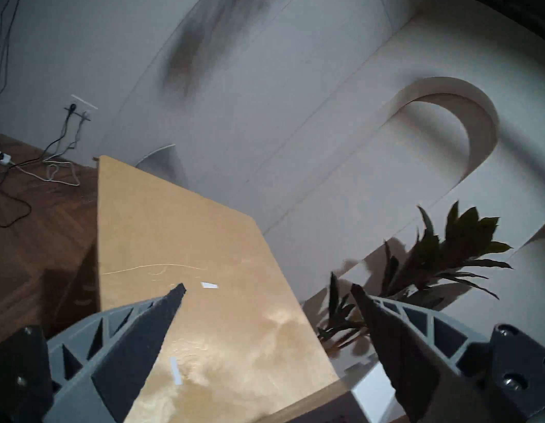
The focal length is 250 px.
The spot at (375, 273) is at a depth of 148.5 centimeters.
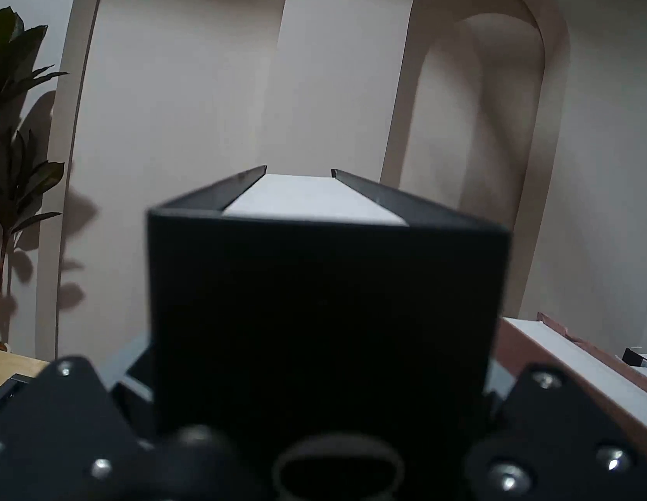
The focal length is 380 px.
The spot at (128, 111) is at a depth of 145.4 centimeters.
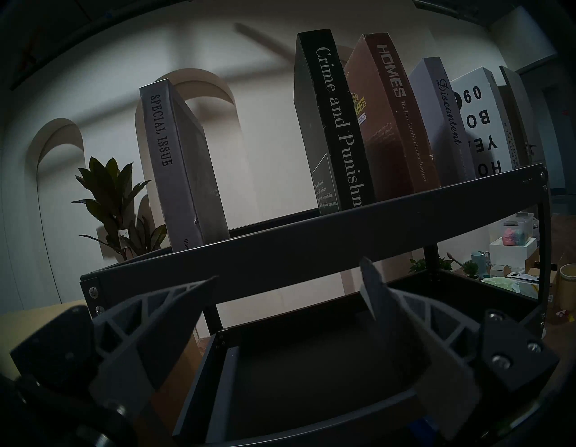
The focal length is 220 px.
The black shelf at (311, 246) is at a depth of 21.2 centimeters.
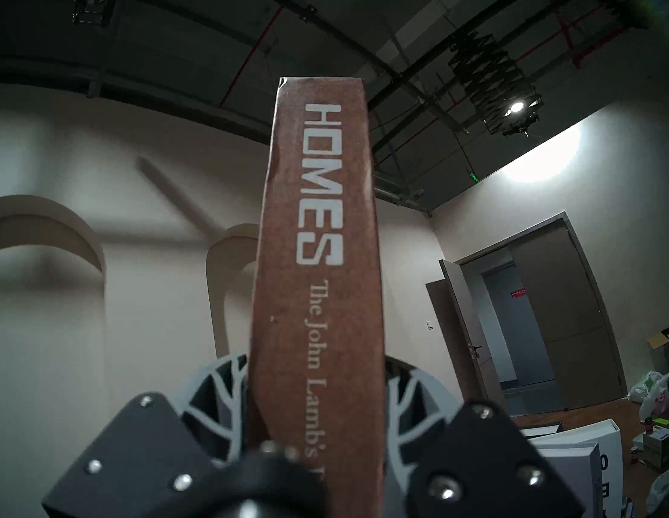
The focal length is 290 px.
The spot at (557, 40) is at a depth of 370.7 centimeters.
